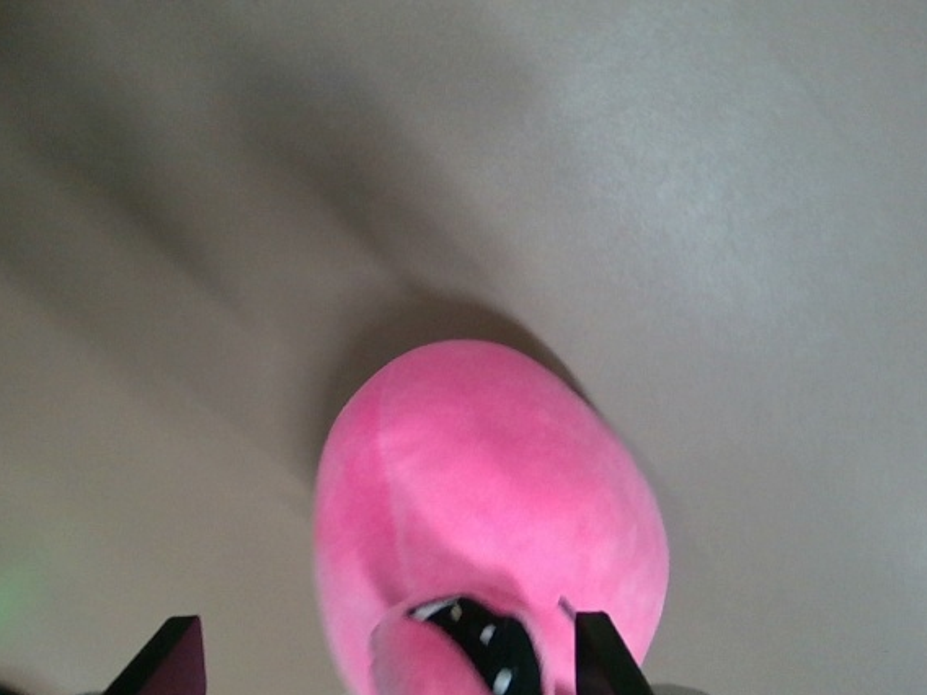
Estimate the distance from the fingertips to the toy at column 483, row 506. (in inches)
3 inches
